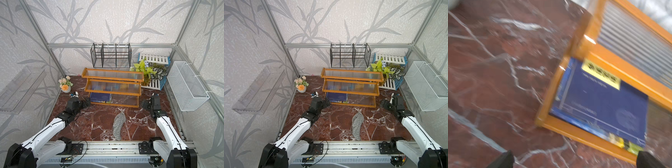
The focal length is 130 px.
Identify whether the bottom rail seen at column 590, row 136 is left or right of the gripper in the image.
Right
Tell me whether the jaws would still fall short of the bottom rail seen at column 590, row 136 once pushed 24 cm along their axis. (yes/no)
No
